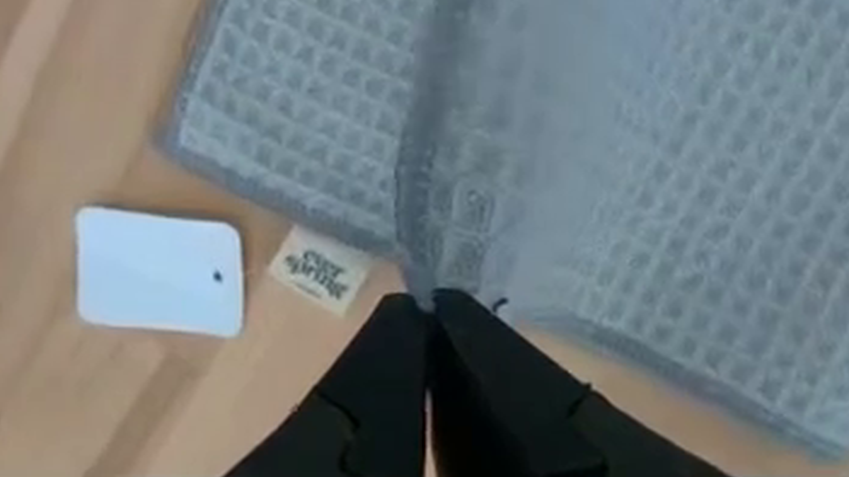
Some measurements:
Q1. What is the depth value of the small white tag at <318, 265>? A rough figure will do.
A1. 0.21 m.

